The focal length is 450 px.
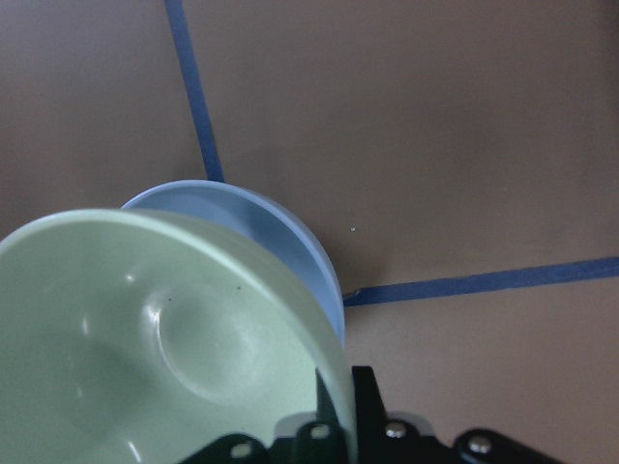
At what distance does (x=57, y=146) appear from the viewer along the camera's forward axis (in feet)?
0.96

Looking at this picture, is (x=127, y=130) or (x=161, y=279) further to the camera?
(x=127, y=130)

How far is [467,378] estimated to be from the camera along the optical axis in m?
0.25

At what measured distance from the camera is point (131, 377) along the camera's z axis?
186 millimetres

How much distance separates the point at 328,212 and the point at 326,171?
0.02m

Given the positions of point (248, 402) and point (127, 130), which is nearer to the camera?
point (248, 402)

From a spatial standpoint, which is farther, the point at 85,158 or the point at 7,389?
the point at 85,158

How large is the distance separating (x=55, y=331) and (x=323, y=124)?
15.8 cm

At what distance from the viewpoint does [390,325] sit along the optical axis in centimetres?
25.5

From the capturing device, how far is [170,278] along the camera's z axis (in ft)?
0.59

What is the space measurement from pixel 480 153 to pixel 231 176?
13.6 cm

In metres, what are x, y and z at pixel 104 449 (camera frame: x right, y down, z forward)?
(-0.082, 0.086, 0.177)

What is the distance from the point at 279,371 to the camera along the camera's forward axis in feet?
0.61

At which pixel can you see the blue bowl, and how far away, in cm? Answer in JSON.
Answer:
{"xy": [280, 233], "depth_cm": 24.5}

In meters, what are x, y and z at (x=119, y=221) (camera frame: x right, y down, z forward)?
(-0.060, -0.003, 0.140)

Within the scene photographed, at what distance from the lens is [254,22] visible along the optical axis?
240 millimetres

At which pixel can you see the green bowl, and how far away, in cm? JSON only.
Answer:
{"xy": [164, 337], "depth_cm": 19.0}

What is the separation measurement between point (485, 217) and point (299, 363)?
0.402 ft

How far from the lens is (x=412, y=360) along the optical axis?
0.841 feet
